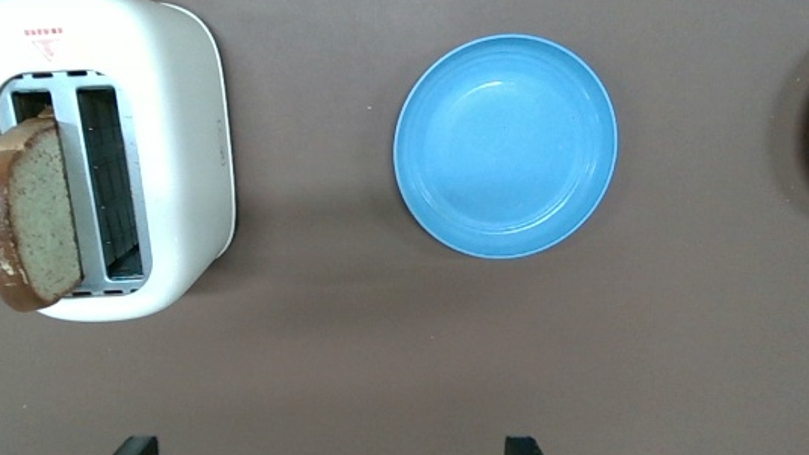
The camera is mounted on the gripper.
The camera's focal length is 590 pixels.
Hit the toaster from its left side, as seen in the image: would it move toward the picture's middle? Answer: yes
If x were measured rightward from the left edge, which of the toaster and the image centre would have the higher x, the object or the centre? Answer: the centre
